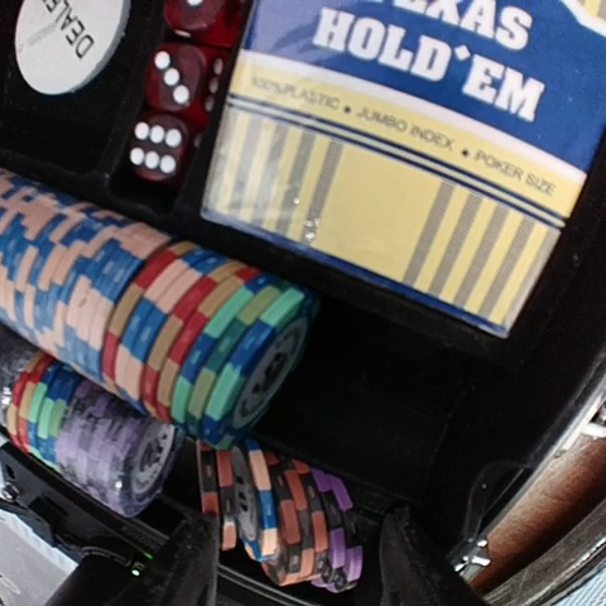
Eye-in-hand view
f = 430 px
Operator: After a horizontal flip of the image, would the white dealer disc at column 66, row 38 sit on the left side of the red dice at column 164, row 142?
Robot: no
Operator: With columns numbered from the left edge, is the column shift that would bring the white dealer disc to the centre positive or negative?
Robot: positive
